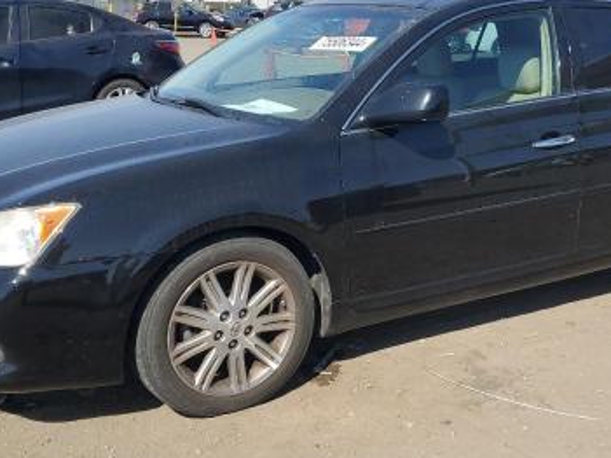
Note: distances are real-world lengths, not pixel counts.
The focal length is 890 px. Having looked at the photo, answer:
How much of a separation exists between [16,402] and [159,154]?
1216 millimetres

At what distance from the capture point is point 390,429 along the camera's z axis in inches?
137

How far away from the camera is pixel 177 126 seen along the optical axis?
3834 mm

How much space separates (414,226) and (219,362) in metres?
1.01

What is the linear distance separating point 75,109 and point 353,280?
1.80 meters

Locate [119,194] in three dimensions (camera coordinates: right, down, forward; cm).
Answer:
(-68, -12, 330)

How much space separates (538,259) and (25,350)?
2372 millimetres

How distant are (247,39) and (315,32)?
57cm

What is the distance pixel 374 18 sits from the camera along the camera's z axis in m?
4.23

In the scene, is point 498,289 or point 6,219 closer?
point 6,219

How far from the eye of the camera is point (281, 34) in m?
4.63

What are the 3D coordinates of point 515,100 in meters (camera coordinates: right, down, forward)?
(0.99, -0.60, 4.11)

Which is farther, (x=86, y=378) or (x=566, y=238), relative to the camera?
(x=566, y=238)

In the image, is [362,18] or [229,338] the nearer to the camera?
[229,338]

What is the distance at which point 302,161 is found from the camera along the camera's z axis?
3574mm

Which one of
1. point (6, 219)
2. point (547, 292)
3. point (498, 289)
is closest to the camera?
point (6, 219)

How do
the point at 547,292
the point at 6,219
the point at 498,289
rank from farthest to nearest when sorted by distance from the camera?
the point at 547,292 > the point at 498,289 > the point at 6,219

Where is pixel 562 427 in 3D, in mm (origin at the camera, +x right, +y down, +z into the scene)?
(1033, 795, 3487)

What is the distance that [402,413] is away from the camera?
142 inches

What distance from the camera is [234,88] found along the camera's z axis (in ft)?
14.3

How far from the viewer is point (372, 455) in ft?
10.8

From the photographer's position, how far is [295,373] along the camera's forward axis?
3954mm

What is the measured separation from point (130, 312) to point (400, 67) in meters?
1.55
